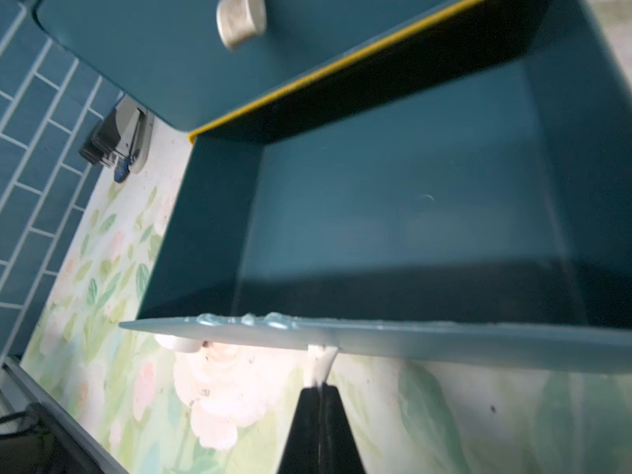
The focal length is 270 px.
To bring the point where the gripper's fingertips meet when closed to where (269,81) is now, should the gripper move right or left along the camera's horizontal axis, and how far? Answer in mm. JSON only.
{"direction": "left", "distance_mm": 20}

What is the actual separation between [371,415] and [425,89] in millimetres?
173

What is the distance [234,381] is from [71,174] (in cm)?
59.8

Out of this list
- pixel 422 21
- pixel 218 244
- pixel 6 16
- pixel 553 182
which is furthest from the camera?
pixel 6 16

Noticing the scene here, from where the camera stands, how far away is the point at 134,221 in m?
0.36

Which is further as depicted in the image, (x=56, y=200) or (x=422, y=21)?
(x=56, y=200)

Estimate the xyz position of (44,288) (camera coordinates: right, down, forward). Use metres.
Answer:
(-0.521, 0.092, 0.494)

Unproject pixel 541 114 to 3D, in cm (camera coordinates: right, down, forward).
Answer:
(10.5, -5.3, 12.7)

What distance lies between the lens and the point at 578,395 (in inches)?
3.92

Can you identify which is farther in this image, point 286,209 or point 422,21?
point 286,209

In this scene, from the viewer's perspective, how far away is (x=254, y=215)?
201mm

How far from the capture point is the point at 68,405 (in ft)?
0.96

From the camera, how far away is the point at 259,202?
0.20m

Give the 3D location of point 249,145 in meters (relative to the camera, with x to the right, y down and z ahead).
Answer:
(-0.051, -0.064, 0.203)

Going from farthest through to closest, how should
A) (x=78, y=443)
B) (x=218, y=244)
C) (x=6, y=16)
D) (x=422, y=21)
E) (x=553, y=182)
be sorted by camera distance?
(x=6, y=16)
(x=78, y=443)
(x=218, y=244)
(x=553, y=182)
(x=422, y=21)

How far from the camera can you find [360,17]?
3.81 inches

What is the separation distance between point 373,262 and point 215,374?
142 mm

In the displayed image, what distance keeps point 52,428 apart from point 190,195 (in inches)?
12.48

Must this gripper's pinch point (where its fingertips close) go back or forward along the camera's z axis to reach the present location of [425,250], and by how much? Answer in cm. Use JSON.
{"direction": "forward", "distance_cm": 4.2}

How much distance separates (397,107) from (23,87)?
68.0cm

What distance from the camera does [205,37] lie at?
0.11 m

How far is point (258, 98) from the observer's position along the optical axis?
0.13 meters

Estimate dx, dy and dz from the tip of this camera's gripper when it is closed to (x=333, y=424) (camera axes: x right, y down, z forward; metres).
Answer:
(0.006, -0.005, -0.022)

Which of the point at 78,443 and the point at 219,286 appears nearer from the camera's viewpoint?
the point at 219,286

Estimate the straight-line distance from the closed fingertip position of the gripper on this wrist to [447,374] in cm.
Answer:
6.7

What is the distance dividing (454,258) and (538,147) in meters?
0.06

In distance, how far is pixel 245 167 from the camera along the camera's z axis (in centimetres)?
19.9
